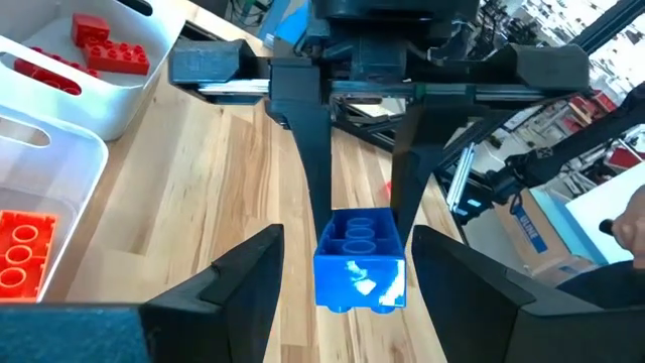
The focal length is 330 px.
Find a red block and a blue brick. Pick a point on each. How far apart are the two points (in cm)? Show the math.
Red block: at (91, 26), depth ≈ 37.4 cm
Blue brick: at (344, 280), depth ≈ 12.0 cm
Difference in the image plane ≈ 35.3 cm
Depth difference = 37.4 − 12.0 = 25.4 cm
Total distance = √(difference in the image plane² + depth difference²) = √(35.3² + 25.4²) = 43.5 cm
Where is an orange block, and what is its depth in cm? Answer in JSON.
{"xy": [27, 228], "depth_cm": 23.0}
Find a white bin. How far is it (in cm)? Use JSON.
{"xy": [99, 110], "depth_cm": 29.9}
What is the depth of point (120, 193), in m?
0.313
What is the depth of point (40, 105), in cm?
29.3
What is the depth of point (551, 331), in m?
0.053
